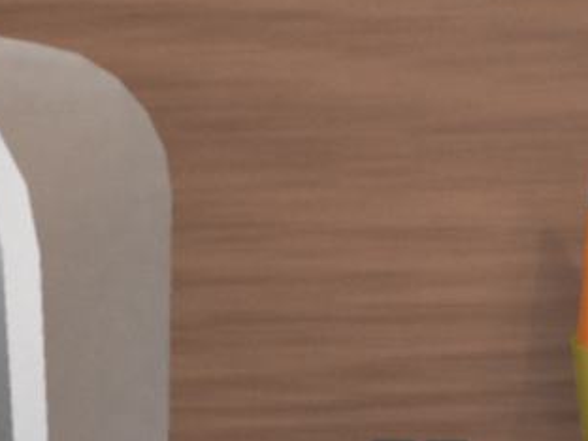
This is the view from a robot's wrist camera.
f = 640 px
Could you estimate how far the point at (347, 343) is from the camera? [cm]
11.6

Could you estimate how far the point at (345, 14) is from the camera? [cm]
10.6

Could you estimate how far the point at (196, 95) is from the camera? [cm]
11.2

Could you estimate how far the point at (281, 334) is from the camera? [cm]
11.7

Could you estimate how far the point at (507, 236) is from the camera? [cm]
10.9

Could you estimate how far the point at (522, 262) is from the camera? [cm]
10.9

